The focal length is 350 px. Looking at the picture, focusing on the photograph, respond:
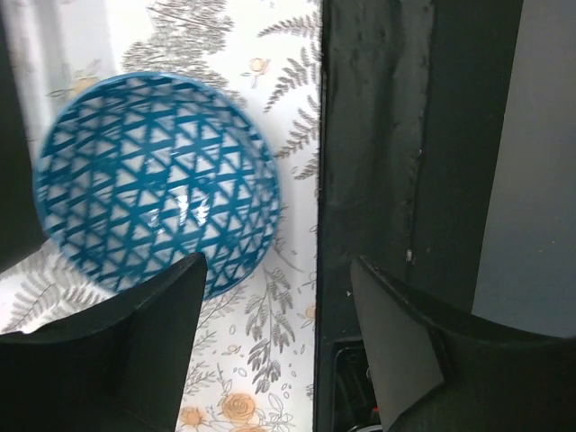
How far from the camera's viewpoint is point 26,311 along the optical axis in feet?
0.801

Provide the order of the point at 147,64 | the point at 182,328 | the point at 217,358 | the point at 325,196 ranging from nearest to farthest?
the point at 182,328, the point at 147,64, the point at 325,196, the point at 217,358

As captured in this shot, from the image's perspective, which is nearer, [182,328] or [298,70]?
[182,328]

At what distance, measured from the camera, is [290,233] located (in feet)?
0.795

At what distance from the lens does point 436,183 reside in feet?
0.786

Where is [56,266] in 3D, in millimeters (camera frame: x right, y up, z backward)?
(-152, -32, -237)

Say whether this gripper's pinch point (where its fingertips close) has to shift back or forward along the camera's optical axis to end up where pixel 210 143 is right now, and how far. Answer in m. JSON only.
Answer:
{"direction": "forward", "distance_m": 0.056}

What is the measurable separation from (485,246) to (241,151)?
191 mm

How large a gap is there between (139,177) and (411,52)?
18.2 cm

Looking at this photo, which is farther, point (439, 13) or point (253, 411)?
point (253, 411)

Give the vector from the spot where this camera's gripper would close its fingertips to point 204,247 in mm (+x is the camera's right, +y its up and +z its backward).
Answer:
(-45, 1, -68)

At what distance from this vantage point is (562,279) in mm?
271

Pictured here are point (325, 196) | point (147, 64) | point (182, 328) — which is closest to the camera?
point (182, 328)

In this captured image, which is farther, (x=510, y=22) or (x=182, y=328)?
(x=510, y=22)

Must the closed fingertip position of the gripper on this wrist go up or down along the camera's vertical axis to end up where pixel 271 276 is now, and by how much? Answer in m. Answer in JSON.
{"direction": "down", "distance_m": 0.023}

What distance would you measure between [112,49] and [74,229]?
0.345 ft

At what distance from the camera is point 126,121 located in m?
0.189

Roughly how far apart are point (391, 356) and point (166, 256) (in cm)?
15.5

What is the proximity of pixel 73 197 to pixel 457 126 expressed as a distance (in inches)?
9.22

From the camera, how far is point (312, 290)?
0.257 meters

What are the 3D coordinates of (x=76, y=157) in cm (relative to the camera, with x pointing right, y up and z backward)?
(-10.4, 3.1, -17.7)

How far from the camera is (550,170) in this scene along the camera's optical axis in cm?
24.4

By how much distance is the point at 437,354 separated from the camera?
2.72 inches

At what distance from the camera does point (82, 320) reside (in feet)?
0.257

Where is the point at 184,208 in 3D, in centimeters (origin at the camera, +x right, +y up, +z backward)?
(-5.9, 0.7, -21.9)

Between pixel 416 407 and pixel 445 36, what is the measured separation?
21.6 centimetres

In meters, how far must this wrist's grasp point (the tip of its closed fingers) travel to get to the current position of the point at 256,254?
0.037
